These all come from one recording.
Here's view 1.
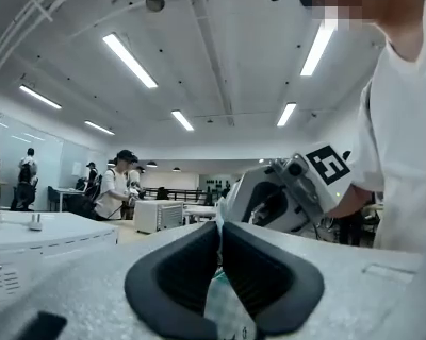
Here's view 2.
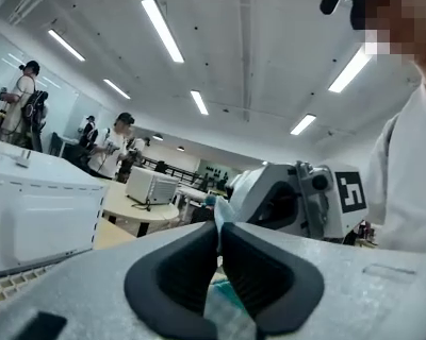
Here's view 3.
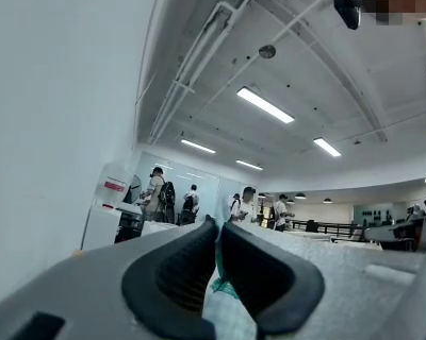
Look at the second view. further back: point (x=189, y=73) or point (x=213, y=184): point (x=213, y=184)
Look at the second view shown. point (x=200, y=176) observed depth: 5.85 m
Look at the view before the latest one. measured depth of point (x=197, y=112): 5.54 m
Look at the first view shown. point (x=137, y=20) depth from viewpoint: 1.83 m
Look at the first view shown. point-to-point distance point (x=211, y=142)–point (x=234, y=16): 4.16 m
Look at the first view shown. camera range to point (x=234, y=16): 1.70 m
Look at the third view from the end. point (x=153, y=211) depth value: 1.32 m
